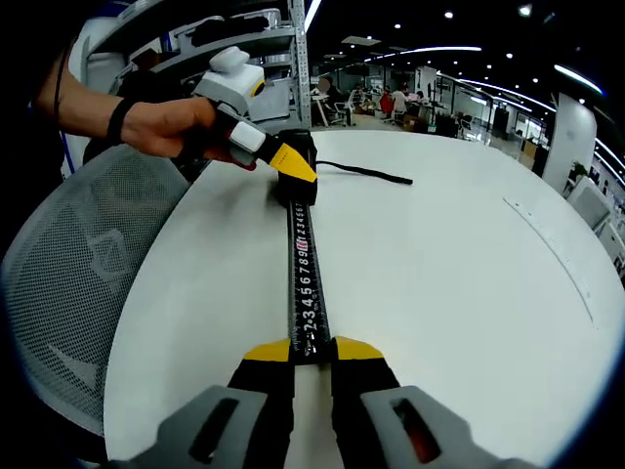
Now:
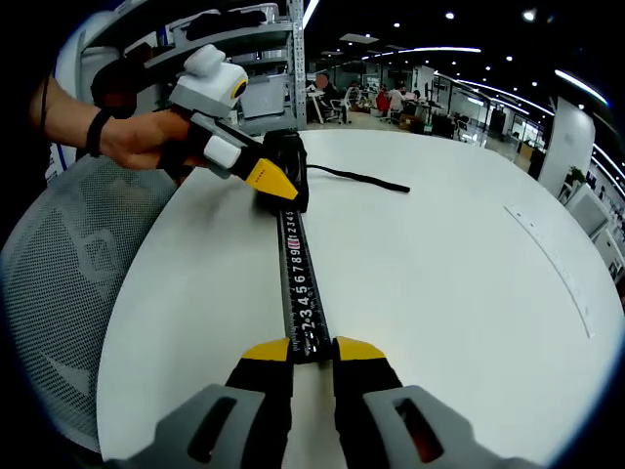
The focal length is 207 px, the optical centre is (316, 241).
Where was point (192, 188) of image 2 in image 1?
[205, 185]
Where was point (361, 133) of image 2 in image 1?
[367, 133]
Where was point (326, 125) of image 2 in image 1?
[331, 127]
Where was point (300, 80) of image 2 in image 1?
[304, 84]
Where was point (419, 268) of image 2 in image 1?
[424, 253]
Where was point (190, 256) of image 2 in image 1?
[205, 247]
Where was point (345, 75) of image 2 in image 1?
[348, 78]
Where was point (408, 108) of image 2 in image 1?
[412, 109]
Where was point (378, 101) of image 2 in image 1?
[382, 102]
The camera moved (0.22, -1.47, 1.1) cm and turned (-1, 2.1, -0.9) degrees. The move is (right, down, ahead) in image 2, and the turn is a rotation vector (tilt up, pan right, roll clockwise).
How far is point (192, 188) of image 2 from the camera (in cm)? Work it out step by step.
Match in image 1: (205, 185)
Lens distortion: too large to triangulate
Depth ≈ 30.4 cm
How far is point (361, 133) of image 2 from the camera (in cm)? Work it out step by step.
Match in image 1: (367, 133)
Lens distortion: too large to triangulate
Depth ≈ 52.6 cm
